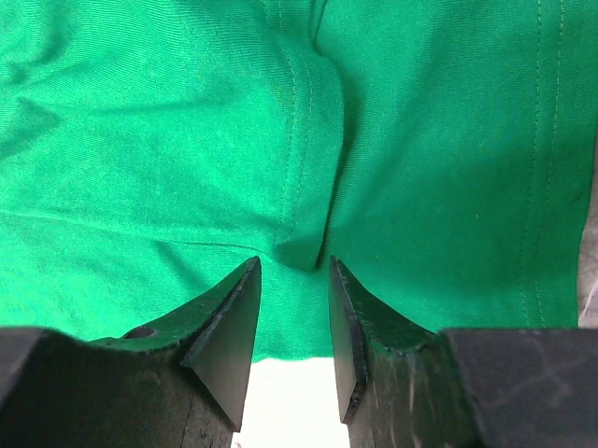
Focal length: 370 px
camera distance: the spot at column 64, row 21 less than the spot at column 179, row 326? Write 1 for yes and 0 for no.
0

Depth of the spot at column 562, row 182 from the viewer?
13.7 cm

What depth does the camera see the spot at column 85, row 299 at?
19.5 cm

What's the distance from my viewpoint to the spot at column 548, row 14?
12.0 cm

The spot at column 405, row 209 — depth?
15.1 cm

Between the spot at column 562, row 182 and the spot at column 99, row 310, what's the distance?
22.5 cm

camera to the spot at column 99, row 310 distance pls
19.6 cm

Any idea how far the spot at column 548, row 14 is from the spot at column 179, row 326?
14.7 cm

